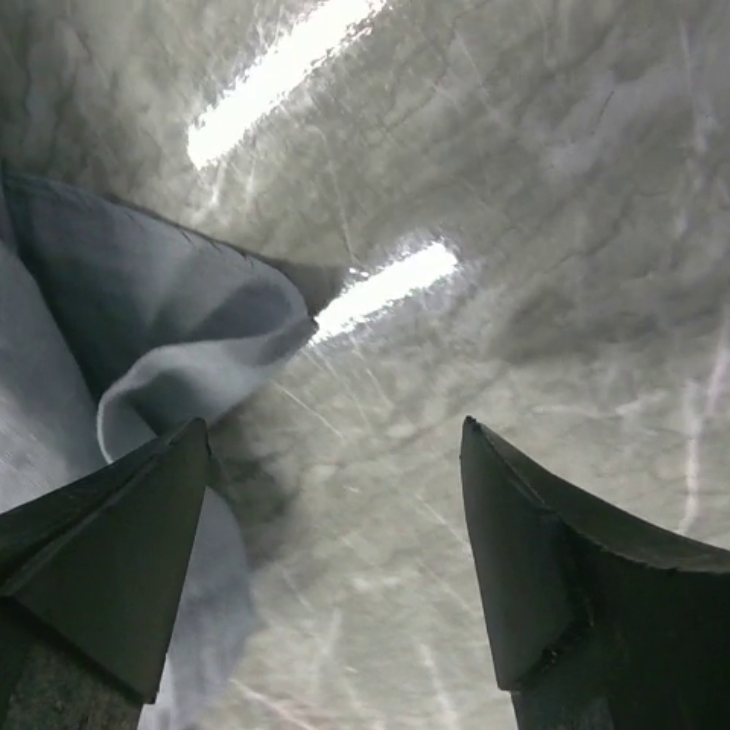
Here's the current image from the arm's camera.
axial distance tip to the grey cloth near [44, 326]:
2.5 cm
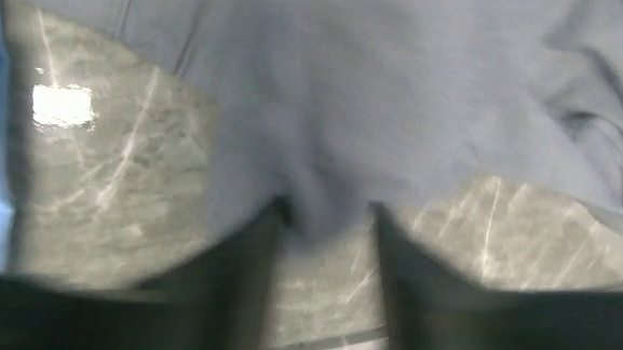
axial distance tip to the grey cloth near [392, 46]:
10.2 cm
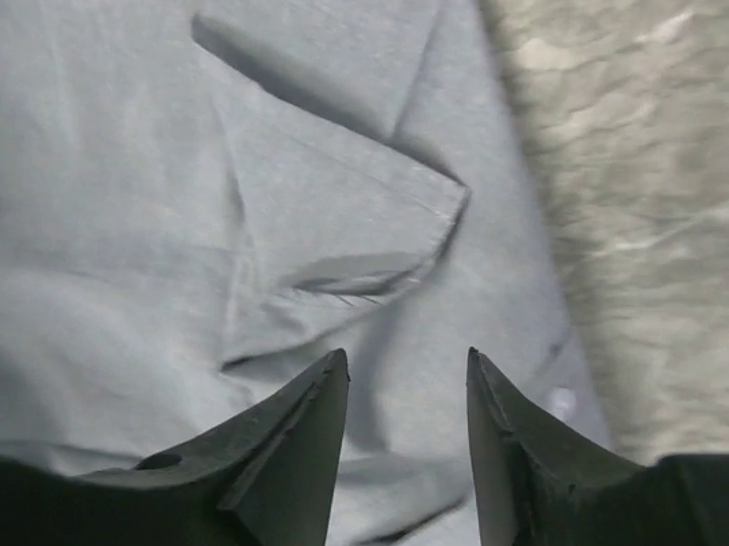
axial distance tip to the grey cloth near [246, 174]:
10.1 cm
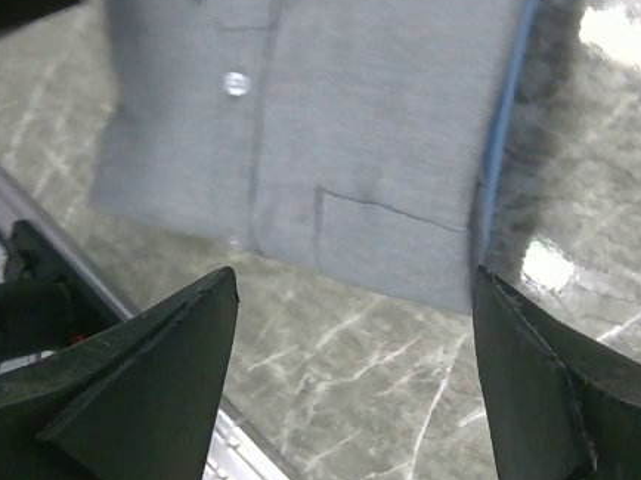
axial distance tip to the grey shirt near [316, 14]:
16.8 cm
